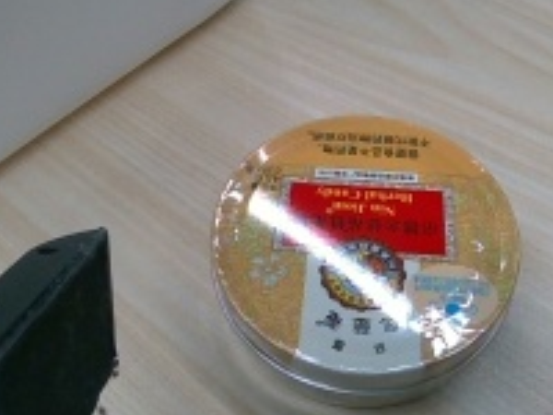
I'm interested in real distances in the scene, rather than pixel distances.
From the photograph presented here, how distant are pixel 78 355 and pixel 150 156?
0.108 metres

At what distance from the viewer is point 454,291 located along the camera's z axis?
0.411 ft

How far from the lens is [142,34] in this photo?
194 mm

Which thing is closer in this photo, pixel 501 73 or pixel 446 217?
pixel 446 217

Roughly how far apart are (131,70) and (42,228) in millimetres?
62

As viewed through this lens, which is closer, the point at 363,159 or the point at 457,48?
the point at 363,159

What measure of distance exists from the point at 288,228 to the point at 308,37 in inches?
3.96

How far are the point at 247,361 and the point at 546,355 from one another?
0.072 metres

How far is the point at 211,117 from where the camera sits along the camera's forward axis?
19.2 cm

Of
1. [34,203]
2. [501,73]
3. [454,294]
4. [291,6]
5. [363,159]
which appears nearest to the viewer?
[454,294]

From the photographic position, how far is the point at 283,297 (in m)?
0.127

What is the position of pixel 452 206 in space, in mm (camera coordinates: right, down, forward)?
(41, 0, 138)

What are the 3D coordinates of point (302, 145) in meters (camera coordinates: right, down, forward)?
(0.007, -0.016, 0.151)

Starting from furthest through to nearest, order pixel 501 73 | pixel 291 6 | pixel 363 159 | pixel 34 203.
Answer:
pixel 291 6 > pixel 501 73 > pixel 34 203 > pixel 363 159

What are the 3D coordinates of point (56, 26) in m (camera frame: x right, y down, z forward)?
(-0.061, -0.050, 0.167)

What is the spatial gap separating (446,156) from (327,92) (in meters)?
0.061

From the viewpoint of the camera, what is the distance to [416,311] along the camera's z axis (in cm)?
12.3

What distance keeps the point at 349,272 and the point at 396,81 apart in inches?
3.62

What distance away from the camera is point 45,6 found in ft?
0.528

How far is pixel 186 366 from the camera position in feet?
0.473

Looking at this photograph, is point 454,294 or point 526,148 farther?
point 526,148

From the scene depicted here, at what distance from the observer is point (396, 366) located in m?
0.117

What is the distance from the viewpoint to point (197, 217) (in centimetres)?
17.0
